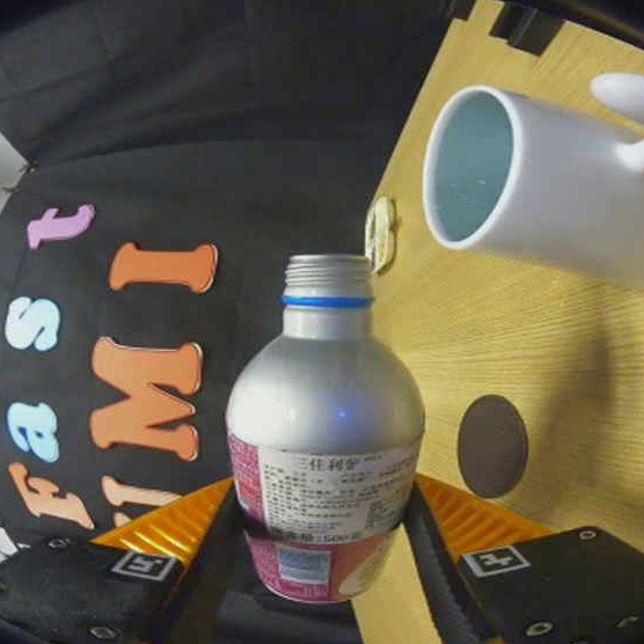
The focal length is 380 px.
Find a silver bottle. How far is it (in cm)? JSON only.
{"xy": [323, 425], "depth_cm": 9.8}
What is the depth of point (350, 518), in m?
0.104
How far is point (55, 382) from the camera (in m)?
0.885
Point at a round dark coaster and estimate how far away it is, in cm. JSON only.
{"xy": [492, 446], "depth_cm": 24.0}
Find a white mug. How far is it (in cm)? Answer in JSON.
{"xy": [578, 199], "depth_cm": 7.9}
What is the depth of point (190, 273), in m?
0.912
